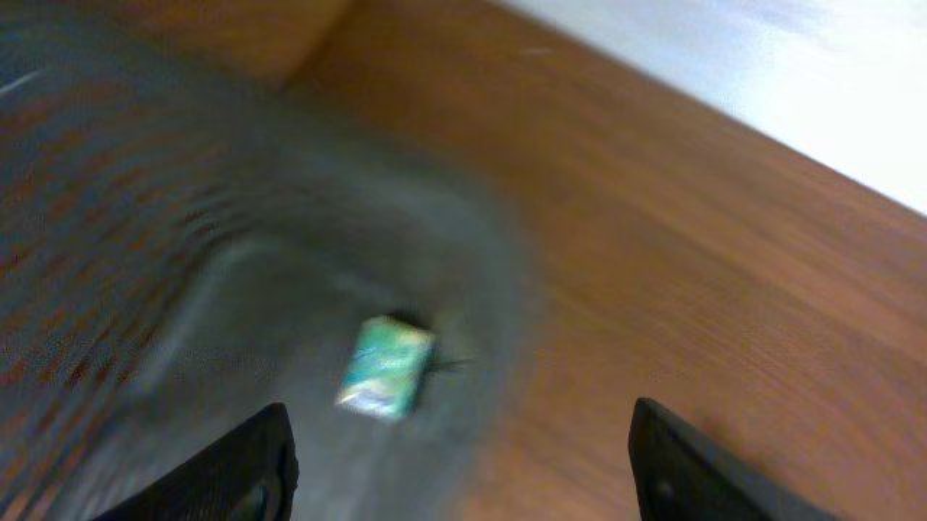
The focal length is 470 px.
Fingertips: closer than 40cm to the green packet at (394, 345)? Reply YES or NO.
=> YES.
Is the grey slatted basket at (223, 226) leftwards compared to the claw? Reply YES or NO.
=> YES.
How far in the gripper's pointing direction does the grey slatted basket at (223, 226) lie beyond the fingertips in centimeters? Just the number.
=> 33
